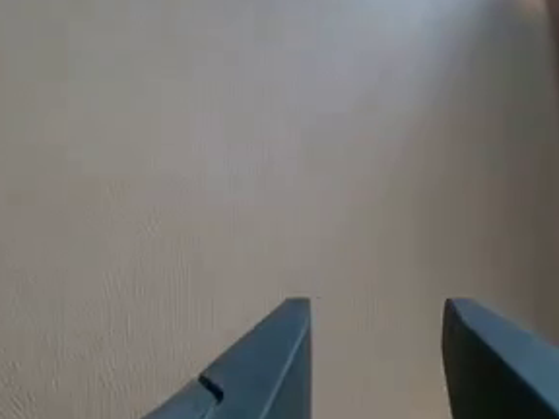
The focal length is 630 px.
how far apart the surface at column 330, row 371 and the grey mat seen at column 86, row 156
A: 4.5 inches B: 8.8 inches
A
From where the camera sits, does the surface at column 156, row 400 lie nearer than the surface at column 460, row 12?
A: No B: Yes
B
Distance between the surface at column 263, row 276 and the surface at column 460, row 12 please
A: 3.8 inches B: 6.5 inches
B
Depth estimate for the grey mat seen at column 86, row 156, please.
A: 4.5 inches B: 8.8 inches
B
How far away from the viewer does the surface at column 486, row 241 sit?
A: 5.6 inches B: 10.1 inches C: 18.0 inches
B
please estimate depth for the surface at column 111, row 128
A: 16.6 inches B: 9.0 inches C: 30.4 inches D: 55.7 inches
B
how far is it the surface at column 156, row 400 to the surface at column 55, row 363
A: 0.6 inches B: 1.3 inches
B
